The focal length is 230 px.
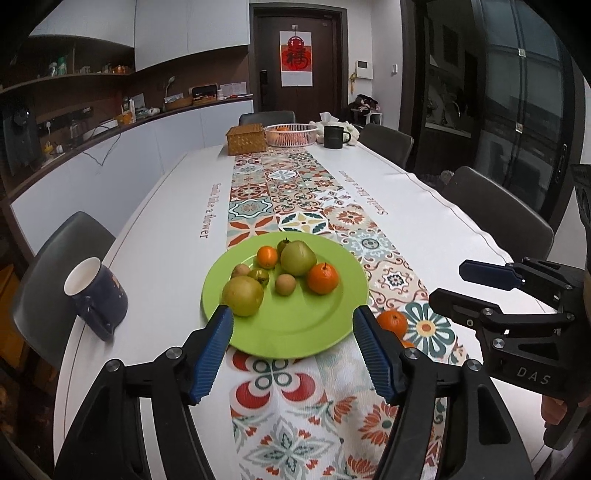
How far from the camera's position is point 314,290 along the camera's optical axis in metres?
0.288

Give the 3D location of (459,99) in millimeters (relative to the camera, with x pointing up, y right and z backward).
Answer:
(1918, 2106, -1788)

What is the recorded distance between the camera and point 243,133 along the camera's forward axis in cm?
81.2

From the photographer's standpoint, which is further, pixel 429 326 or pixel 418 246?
pixel 418 246

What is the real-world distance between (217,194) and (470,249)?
621 millimetres

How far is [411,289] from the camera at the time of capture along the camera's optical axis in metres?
0.300

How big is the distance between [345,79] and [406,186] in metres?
1.973

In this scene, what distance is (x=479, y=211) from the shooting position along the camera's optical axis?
1.452 ft

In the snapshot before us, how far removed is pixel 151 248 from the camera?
0.396m

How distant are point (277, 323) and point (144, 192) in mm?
1596

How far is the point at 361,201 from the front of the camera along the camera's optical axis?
20.01 inches

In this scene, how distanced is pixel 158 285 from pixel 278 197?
0.334m

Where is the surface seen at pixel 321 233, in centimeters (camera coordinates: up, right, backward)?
(3.2, 5.3, -41.2)

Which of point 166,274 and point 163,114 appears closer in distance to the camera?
point 166,274

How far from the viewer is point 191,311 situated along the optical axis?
282 mm

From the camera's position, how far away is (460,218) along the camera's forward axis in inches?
17.93

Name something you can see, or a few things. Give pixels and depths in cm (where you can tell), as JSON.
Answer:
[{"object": "wicker box", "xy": [246, 139], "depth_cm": 83.1}, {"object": "black mug", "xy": [335, 137], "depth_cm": 86.4}, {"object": "white basket", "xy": [291, 134], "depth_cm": 87.2}, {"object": "green plate", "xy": [296, 332], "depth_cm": 24.8}, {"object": "dark blue mug", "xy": [97, 297]}]

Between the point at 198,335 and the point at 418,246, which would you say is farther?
the point at 418,246
